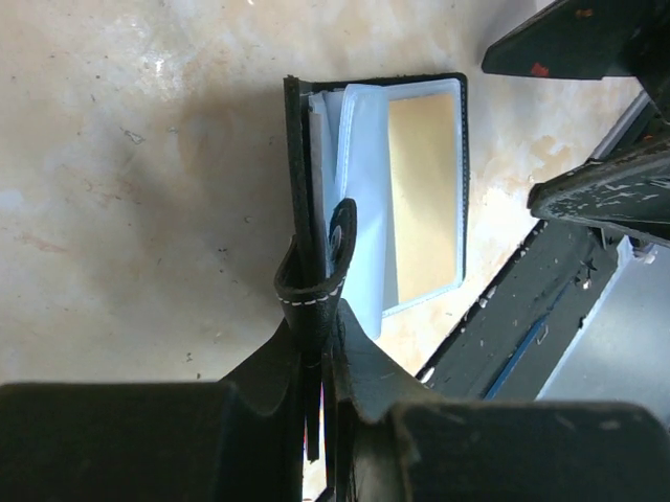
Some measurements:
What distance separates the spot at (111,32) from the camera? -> 12 centimetres
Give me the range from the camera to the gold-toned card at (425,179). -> 19 centimetres
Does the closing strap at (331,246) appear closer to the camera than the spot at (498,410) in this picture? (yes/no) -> No
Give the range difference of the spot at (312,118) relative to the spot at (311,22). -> -6 centimetres
